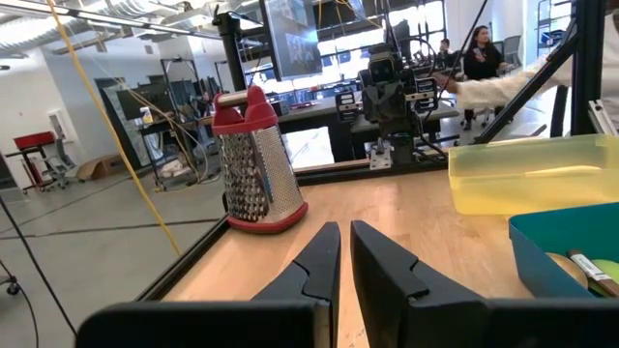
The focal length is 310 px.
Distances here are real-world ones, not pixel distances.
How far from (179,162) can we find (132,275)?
2.28 meters

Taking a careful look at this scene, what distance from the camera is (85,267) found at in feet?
7.56

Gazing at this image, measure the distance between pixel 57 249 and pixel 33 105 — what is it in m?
2.99

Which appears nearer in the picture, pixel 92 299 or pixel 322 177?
pixel 322 177

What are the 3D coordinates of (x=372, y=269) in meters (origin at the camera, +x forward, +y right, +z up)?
(0.078, 0.015, -0.023)

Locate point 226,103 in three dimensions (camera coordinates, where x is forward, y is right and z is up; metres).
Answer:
(0.538, -0.147, 0.126)

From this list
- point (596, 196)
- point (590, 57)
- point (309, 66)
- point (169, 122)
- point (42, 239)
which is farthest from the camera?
point (169, 122)

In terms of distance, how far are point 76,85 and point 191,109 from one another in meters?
2.18

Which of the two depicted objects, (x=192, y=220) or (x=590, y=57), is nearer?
(x=590, y=57)

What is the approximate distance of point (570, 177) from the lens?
44.8cm

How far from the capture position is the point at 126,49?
456.0cm

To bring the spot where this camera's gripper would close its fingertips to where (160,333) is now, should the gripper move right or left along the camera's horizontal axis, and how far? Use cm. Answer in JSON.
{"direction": "left", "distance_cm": 2.8}

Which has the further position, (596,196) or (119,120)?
(119,120)

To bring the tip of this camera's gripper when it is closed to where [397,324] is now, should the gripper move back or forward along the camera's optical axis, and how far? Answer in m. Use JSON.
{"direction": "back", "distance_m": 0.046}

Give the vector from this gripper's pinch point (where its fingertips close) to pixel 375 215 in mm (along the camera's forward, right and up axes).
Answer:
(431, 100, -47)

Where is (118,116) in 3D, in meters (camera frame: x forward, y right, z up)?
(4.192, -2.613, 0.817)

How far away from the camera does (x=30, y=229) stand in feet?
10.97

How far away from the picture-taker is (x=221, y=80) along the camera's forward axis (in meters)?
4.79

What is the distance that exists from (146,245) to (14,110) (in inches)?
147.82

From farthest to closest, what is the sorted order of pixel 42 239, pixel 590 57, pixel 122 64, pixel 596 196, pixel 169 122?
pixel 122 64, pixel 169 122, pixel 42 239, pixel 590 57, pixel 596 196

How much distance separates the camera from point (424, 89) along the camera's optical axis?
556 millimetres

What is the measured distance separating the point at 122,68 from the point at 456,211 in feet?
17.42

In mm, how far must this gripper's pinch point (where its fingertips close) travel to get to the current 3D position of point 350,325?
250

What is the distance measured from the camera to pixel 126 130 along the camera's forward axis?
4.23m

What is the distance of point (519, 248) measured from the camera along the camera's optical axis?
29.8cm

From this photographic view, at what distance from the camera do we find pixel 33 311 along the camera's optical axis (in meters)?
1.88

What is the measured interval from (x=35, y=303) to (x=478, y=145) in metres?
2.64
